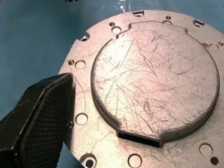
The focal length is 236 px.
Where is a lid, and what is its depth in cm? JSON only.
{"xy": [154, 94], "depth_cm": 9.3}
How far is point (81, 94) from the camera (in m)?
0.101
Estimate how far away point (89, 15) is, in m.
0.209
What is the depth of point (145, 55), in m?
0.105
